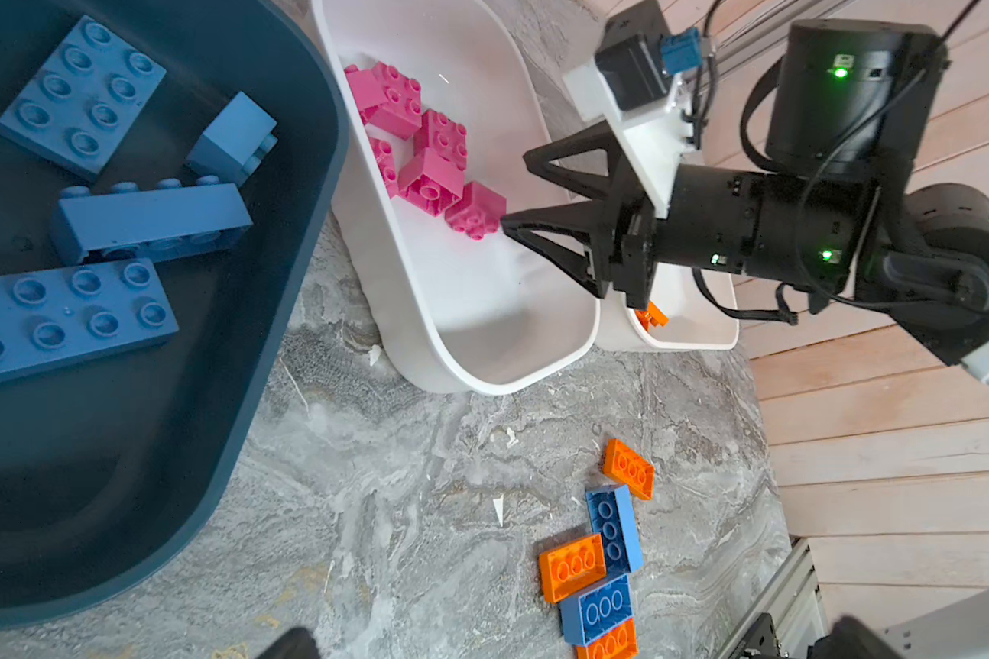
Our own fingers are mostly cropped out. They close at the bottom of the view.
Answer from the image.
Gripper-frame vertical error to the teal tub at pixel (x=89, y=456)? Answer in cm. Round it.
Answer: down by 4 centimetres
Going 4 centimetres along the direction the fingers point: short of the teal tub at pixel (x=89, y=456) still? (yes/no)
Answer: yes
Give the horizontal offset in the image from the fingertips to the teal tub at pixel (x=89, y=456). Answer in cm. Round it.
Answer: left by 19 centimetres
